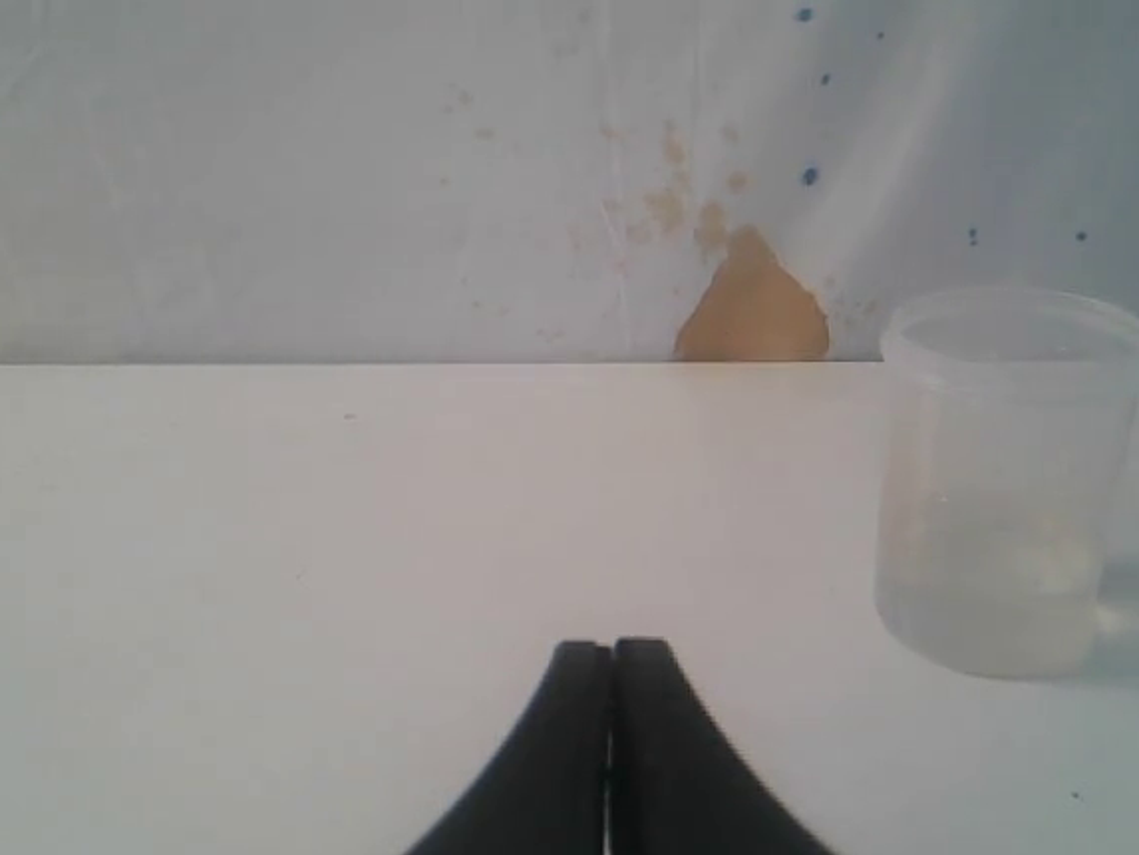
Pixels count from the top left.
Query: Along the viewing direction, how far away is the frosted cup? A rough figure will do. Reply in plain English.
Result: Depth: 367 millimetres.
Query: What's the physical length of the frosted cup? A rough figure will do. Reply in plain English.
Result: Estimated 160 millimetres.
